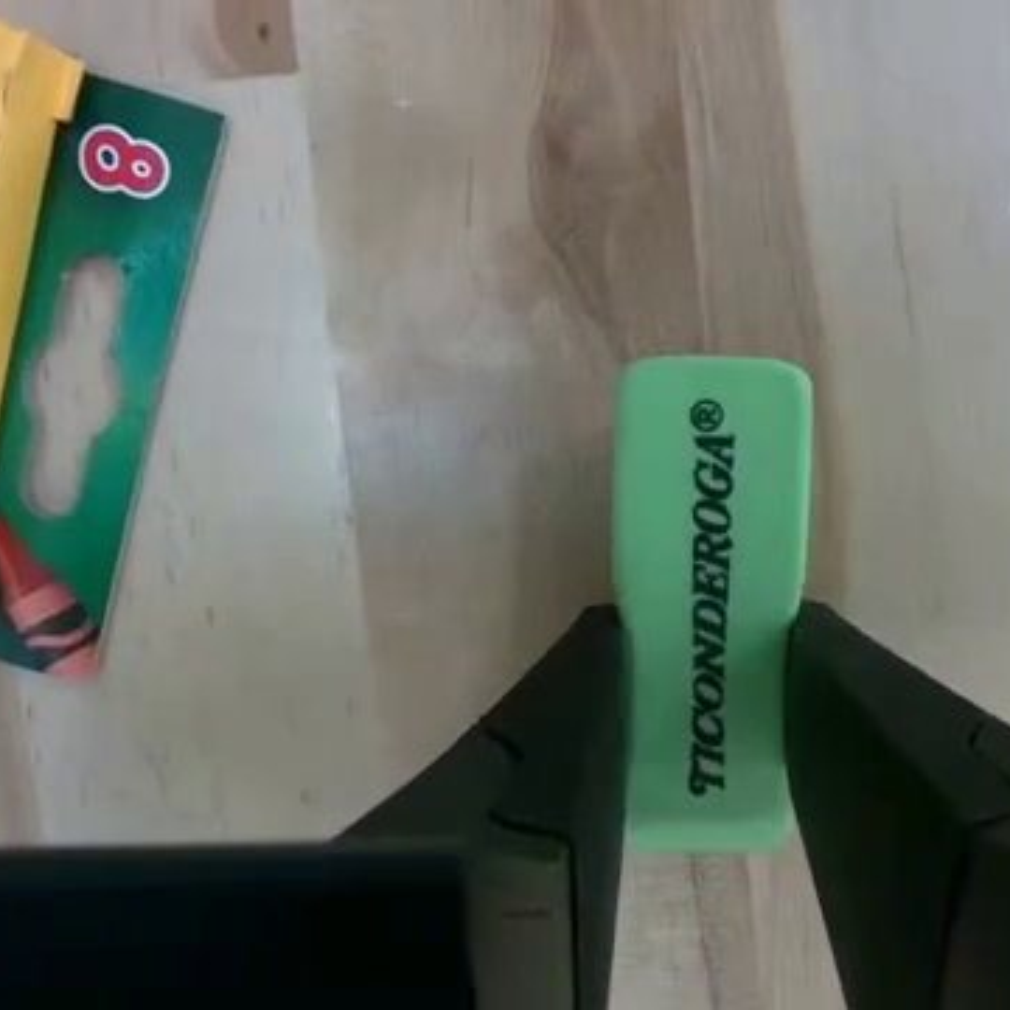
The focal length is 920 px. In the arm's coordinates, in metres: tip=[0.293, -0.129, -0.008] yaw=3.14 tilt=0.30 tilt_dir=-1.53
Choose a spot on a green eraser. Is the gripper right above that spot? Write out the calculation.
Green eraser: pixel (711, 587)
Where the gripper would land: (718, 655)
Gap right in the image ≈ -0.001 m
Gap up in the image ≈ 0.010 m
Image right, in the arm's axes = (cos(yaw), sin(yaw)) = (cos(3.14), sin(3.14)) = (-1.000, 0.002)
Image up, in the arm's axes = (-sin(yaw), cos(yaw)) = (-0.002, -1.000)
Move = gap right * image right + gap up * image up = -0.001 * (-1.000, 0.002) + 0.010 * (-0.002, -1.000) = (0.001, -0.010) m
New position = tip + move = (0.293, -0.129) + (0.001, -0.010) = (0.294, -0.139) m
Length of the move = sqrt(0.001^2 + (-0.010)^2) = 0.010 m
Lined up (within 0.02 m)? 0.010 < 0.02, so yes
